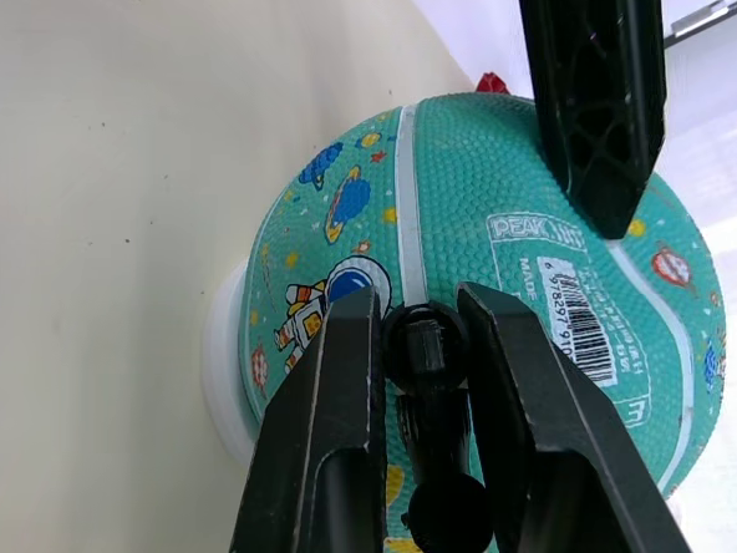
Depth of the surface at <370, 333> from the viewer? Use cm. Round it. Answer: 8 centimeters
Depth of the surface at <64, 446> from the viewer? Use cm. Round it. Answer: 13 centimeters
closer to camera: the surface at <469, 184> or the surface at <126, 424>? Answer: the surface at <469, 184>
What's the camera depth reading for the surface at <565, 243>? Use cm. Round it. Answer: 12 centimeters
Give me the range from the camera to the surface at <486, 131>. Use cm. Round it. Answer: 14 centimeters
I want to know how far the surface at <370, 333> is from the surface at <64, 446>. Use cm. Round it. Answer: 11 centimeters
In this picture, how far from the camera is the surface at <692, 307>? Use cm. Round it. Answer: 13 centimeters
